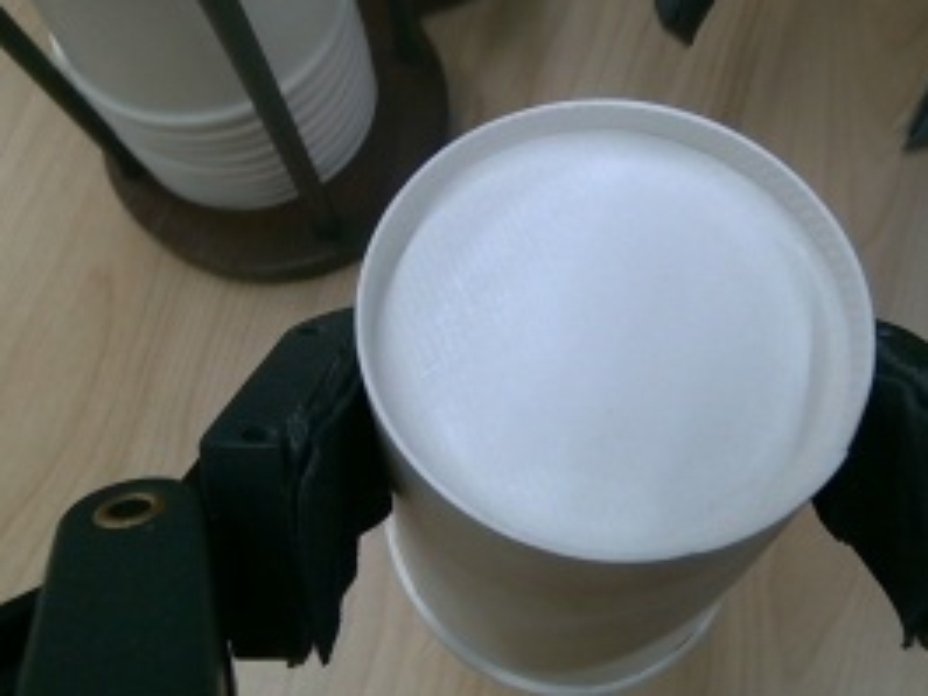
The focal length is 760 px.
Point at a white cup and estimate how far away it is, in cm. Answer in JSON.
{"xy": [614, 334], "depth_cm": 7.9}
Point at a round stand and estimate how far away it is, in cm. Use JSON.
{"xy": [271, 243], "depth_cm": 22.2}
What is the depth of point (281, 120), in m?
0.165
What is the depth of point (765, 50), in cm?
25.4
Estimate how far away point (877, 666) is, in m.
0.199
